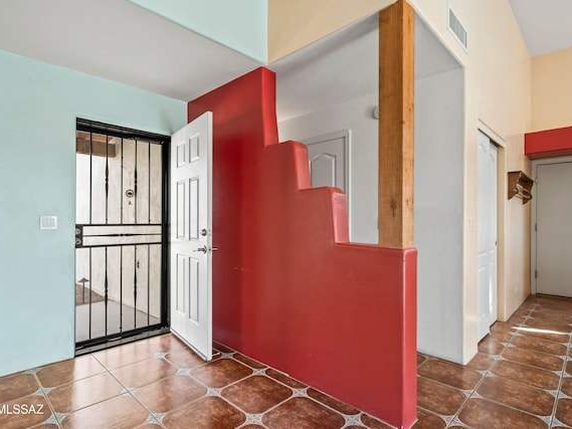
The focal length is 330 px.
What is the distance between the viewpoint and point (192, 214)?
287 cm

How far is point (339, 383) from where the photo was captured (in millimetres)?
2115

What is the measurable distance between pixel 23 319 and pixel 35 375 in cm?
42

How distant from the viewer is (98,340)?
301 centimetres

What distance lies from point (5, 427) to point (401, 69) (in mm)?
3011

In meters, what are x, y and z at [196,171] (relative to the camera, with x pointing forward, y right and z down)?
(2.82, -0.78, -0.38)

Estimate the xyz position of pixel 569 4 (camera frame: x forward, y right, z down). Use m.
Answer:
(3.82, 3.24, -2.40)

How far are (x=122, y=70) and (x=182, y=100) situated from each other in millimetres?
798

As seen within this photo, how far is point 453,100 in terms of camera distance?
275 centimetres

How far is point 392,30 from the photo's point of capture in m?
1.91

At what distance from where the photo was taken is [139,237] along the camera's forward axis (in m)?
4.12

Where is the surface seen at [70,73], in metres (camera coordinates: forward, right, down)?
(2.69, -1.81, -1.18)

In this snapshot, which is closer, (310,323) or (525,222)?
(310,323)

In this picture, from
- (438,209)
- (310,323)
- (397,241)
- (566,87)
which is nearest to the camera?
(397,241)

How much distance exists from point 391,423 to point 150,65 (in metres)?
3.04

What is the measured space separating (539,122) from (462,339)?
419 cm

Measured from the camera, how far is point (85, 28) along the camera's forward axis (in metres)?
2.10

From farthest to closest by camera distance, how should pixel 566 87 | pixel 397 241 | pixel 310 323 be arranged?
1. pixel 566 87
2. pixel 310 323
3. pixel 397 241

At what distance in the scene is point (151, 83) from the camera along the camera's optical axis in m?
3.00

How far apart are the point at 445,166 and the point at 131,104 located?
2912 millimetres

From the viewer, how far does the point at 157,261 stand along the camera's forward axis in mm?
3757

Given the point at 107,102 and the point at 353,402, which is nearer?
the point at 353,402
